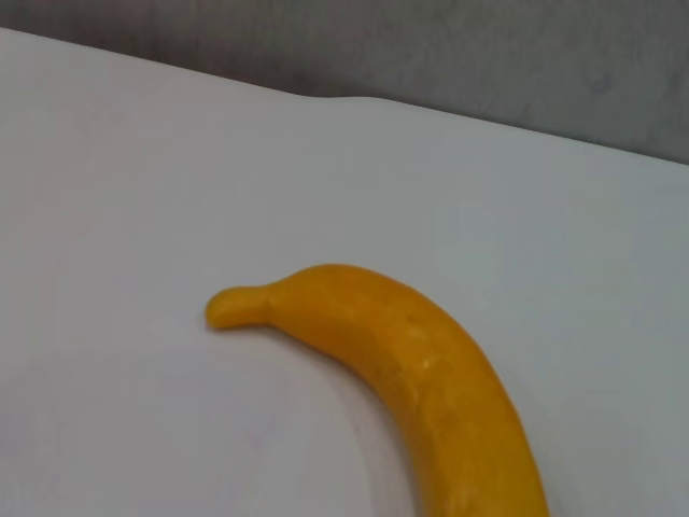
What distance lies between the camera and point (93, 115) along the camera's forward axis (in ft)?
1.365

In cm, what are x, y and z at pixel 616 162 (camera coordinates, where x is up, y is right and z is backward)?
(7.0, 19.0, -47.1)

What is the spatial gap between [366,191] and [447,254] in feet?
0.223

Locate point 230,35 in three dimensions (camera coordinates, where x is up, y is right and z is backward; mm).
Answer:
(165, -88, -483)

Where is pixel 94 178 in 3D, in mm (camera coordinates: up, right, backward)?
(46, -145, -372)

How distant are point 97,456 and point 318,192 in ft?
0.653

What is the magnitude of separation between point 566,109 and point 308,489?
0.325 meters

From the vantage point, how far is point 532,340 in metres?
0.331

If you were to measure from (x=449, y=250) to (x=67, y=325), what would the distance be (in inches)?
7.98

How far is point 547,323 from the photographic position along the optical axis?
34.2 cm

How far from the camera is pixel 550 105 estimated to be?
456 millimetres

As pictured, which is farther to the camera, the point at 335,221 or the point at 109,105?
the point at 109,105

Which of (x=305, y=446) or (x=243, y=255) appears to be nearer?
(x=305, y=446)

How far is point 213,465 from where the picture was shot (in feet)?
0.837

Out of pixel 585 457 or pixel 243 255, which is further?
pixel 243 255

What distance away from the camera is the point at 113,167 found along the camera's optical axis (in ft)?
1.249

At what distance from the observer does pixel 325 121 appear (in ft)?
1.490

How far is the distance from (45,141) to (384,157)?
208 mm

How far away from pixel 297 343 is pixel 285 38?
26.0 centimetres

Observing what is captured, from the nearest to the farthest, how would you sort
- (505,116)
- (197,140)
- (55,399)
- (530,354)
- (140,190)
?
(55,399), (530,354), (140,190), (197,140), (505,116)

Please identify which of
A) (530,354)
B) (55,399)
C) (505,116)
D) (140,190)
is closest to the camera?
(55,399)

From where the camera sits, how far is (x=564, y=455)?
0.283 m

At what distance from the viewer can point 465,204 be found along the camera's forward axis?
408 millimetres
